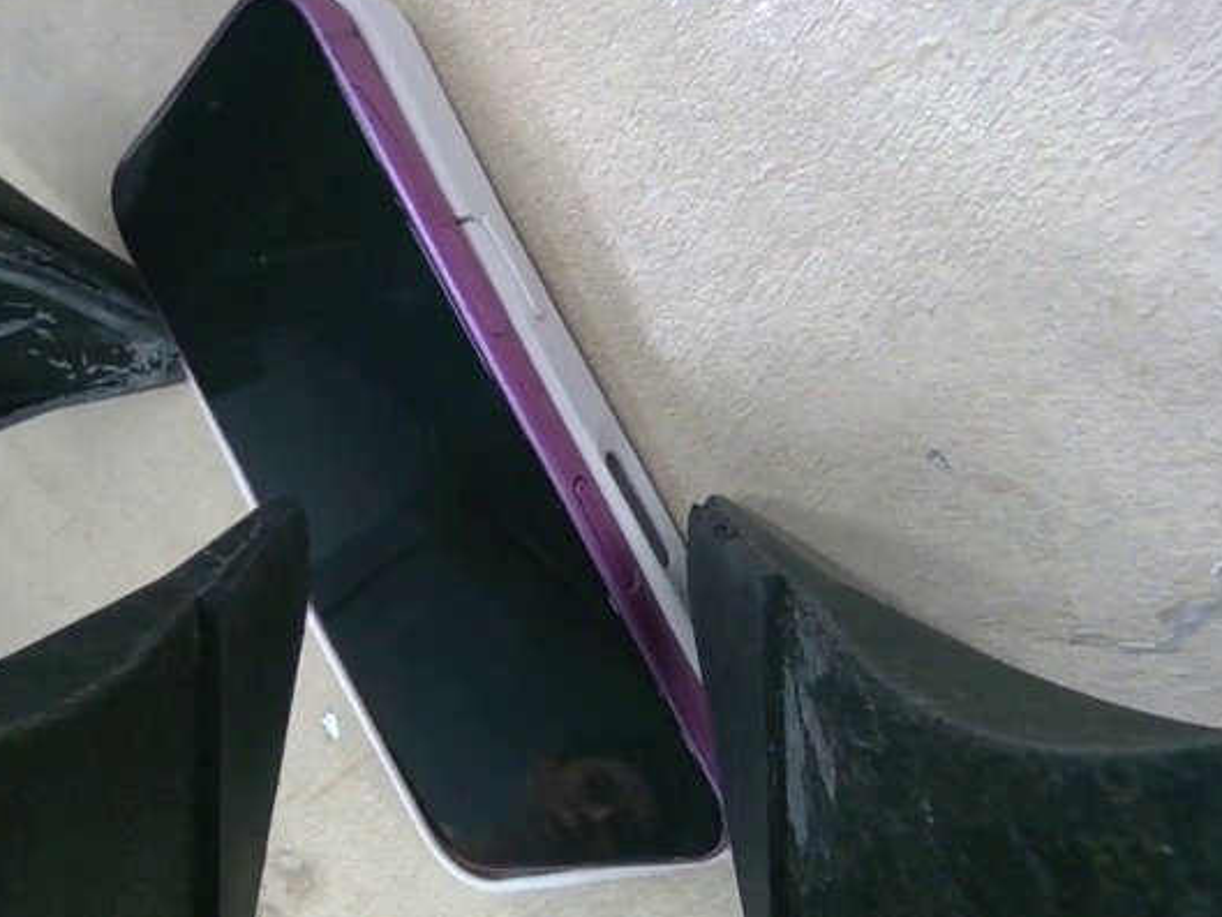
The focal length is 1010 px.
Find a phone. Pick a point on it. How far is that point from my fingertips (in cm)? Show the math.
Where the fingertips would meet: pixel (497, 516), depth ≈ 15.0 cm
Phone: pixel (391, 375), depth ≈ 15.8 cm
Forward = object depth - fingertip depth = 15.8 - 15.0 = 0.8 cm
Right of the fingertips ≈ -1.7 cm
Down from the fingertips ≈ -2.1 cm
Distance = √(forward² + right² + down²) = √(0.8² + (-1.7)² + (-2.1)²) = 2.8 cm
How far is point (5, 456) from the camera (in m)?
0.27
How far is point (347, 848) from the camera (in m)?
0.22
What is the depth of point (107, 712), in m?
0.07
